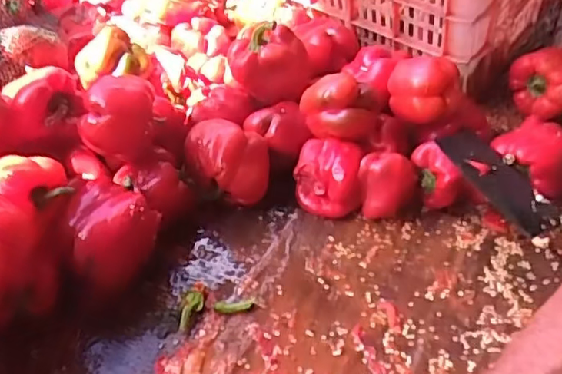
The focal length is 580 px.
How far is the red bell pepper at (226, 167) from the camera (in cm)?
71.6
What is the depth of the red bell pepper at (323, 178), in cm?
72.9
